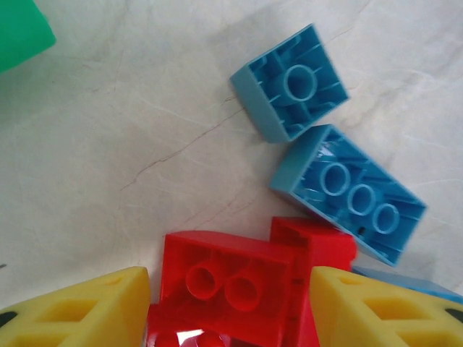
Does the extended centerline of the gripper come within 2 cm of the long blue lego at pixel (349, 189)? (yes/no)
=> no
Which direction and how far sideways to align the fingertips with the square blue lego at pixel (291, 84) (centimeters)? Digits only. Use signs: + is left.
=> -2.4
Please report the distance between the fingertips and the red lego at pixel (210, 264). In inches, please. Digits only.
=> 0.3
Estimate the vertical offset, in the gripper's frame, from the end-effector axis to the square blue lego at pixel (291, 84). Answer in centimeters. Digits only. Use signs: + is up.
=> 5.6
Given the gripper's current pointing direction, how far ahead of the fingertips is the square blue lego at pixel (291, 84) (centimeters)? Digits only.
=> 4.6
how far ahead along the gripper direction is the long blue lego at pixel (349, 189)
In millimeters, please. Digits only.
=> 32
